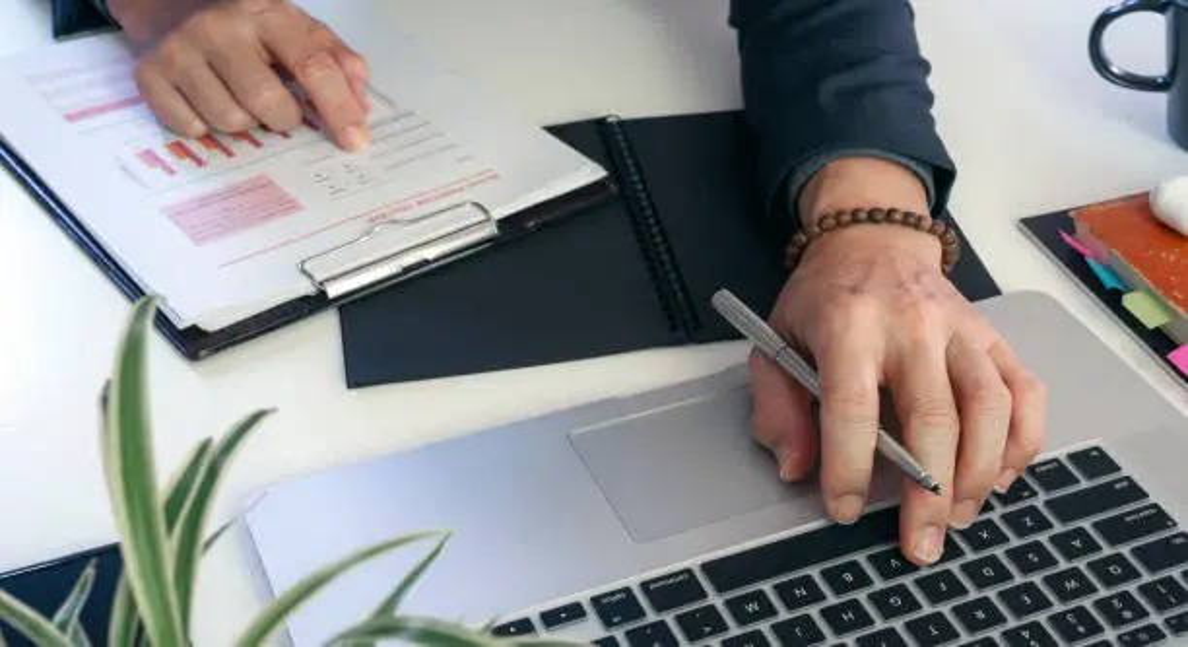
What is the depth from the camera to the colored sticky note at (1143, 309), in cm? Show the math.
Edge pixels: (1126, 292), (1164, 325)
Physical span parallel to the image plane ~ 2.3 cm
Apparent span = sqrt((1164 - 1126)**2 + (325 - 292)**2) = 50 px
Focal length ~ 2280 px
Distance = focal length * physical span / apparent span = 2280 * 2.3 / 50 = 104.9 cm
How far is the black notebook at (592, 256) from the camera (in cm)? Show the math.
Edge pixels: (338, 310), (784, 252)
Physical span parallel to the image plane ~ 20.5 cm
Apparent span = sqrt((784 - 338)**2 + (310 - 252)**2) = 450 px
Distance = focal length * physical span / apparent span = 2280 * 20.5 / 450 = 103.9 cm
